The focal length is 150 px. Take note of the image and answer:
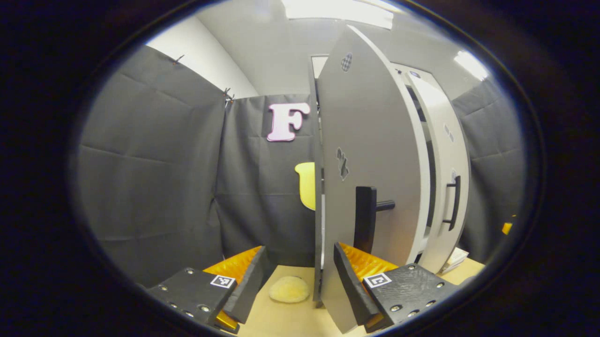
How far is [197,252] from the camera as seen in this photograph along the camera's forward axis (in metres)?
0.560

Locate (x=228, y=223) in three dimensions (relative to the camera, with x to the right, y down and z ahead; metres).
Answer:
(-0.428, 0.355, 0.776)

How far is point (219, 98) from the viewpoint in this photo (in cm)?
88.9

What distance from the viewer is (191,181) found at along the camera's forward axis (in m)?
0.647

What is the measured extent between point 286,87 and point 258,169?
96.64 inches

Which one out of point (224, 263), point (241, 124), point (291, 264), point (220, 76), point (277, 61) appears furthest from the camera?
point (277, 61)

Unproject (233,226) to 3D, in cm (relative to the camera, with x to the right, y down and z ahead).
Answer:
(-39.6, 37.6, 77.7)

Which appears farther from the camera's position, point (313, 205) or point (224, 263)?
point (313, 205)

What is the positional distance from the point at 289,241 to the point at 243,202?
0.373 meters

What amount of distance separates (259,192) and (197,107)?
0.734 metres

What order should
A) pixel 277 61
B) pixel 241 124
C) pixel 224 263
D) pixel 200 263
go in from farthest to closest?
1. pixel 277 61
2. pixel 241 124
3. pixel 200 263
4. pixel 224 263

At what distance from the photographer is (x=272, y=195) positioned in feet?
2.691

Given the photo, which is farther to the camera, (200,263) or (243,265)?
(200,263)

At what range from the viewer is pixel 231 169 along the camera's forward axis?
84.6cm

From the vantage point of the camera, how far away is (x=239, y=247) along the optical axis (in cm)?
76.2

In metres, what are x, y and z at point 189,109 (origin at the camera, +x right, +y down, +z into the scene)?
(-0.650, -0.414, 0.638)

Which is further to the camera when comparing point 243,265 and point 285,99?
point 285,99

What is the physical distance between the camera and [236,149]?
34.82 inches

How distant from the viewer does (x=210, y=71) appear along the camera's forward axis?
1114 mm

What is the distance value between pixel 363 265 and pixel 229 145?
985mm

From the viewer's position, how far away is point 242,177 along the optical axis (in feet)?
2.756

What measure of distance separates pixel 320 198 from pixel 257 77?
277.9cm

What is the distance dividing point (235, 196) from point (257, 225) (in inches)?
8.97
